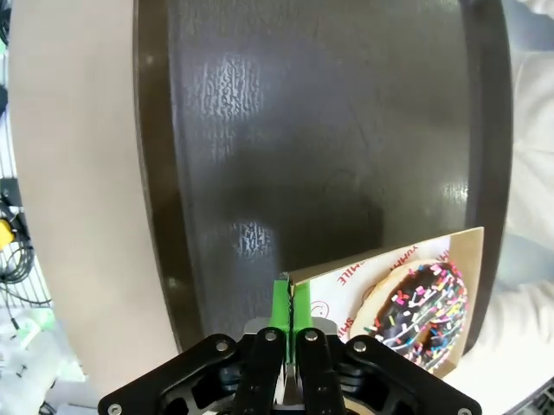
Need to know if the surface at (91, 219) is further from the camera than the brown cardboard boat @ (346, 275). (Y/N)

Y.

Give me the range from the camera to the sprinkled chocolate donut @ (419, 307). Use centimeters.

17.2 centimeters.

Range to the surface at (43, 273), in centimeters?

It's roughly 42.3 centimeters from the lens.

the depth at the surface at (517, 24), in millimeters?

Looks like 459 millimeters.

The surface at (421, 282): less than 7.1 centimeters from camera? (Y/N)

N.

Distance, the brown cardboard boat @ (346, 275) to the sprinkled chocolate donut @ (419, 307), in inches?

Straight line: 2.1 inches.

